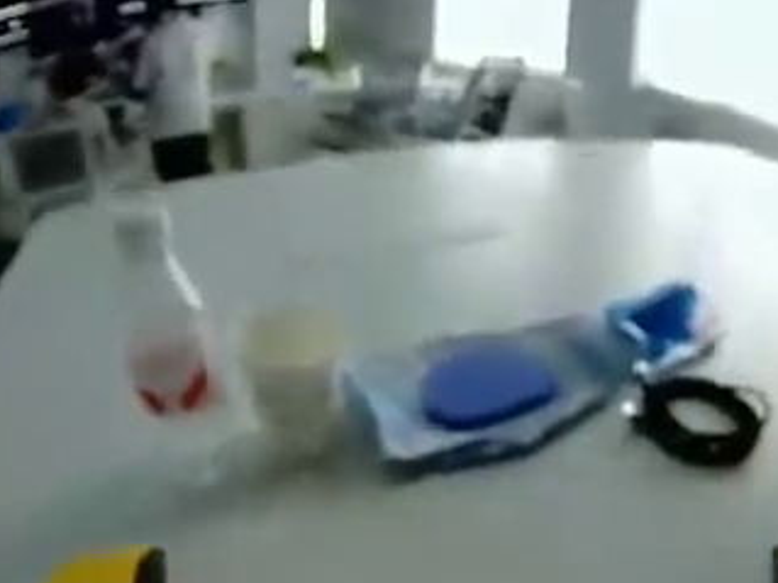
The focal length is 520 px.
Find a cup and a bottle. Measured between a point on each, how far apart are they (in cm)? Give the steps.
Cup: pixel (291, 347), depth ≈ 32.3 cm
Bottle: pixel (167, 350), depth ≈ 24.6 cm
Difference across the image ≈ 4.8 cm
Depth difference = 32.3 - 24.6 = 7.7 cm
Straight-line distance = √(difference across the image² + depth difference²) = √(4.8² + 7.7²) = 9.1 cm
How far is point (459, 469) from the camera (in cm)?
33.2
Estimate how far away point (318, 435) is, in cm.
31.9
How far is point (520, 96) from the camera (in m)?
2.350
